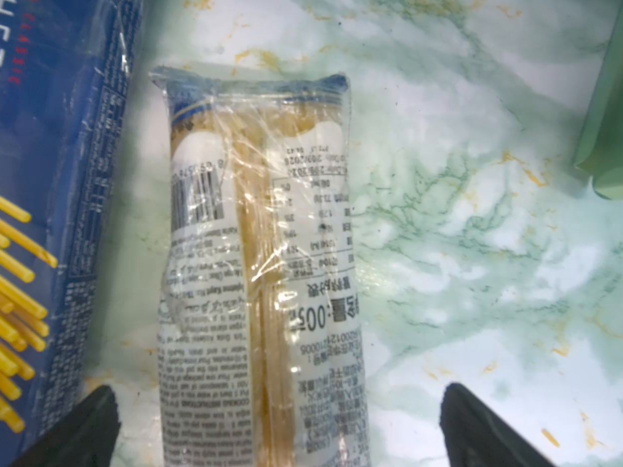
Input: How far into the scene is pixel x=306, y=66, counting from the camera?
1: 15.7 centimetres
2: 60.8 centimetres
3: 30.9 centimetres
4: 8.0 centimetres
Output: 1
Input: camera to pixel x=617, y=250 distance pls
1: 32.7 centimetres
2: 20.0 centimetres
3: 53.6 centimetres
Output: 2
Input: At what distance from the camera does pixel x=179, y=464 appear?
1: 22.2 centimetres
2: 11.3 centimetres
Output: 2
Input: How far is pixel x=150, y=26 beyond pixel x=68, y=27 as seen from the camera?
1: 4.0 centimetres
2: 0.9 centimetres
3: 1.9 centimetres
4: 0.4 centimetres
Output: 1
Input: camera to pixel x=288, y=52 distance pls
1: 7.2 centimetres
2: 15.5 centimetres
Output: 2
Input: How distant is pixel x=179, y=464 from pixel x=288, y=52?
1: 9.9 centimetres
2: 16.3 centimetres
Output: 2
